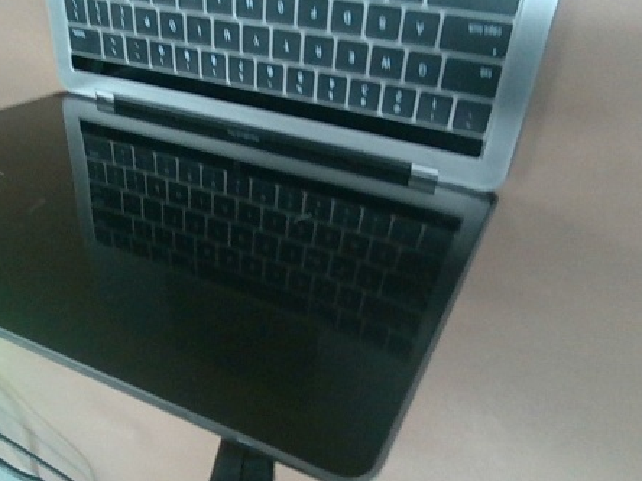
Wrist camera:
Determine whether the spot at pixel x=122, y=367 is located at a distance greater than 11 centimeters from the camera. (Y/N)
Y.
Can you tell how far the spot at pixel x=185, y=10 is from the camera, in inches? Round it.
13 inches.
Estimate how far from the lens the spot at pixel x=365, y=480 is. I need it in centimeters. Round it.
15 centimeters.
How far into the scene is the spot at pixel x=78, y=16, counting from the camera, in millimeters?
352 millimeters.
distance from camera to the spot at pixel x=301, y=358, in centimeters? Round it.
18 centimeters.
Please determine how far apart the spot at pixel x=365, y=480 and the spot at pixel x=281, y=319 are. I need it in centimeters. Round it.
7 centimeters.
